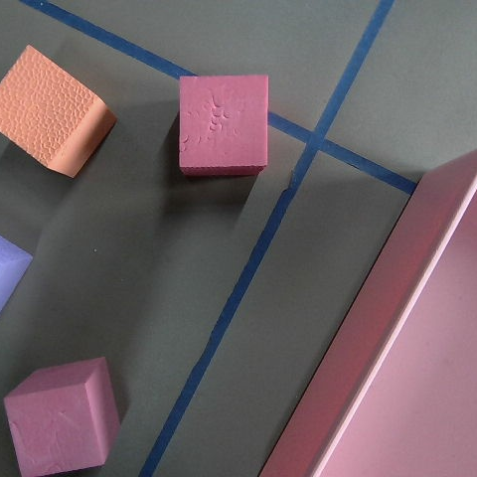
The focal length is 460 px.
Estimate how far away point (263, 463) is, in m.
0.37
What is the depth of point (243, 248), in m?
0.37
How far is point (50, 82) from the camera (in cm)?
31.1
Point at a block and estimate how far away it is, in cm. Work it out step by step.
Location: (40, 106)
Endpoints: (3, 79), (95, 149)
Size in the image = √((95 - 3)² + (149 - 79)²) = 116 px
Actual size ≈ 7.9 cm
Depth = focal length · actual size / size in the image = 460 · 7.9 / 116 = 31.3 cm
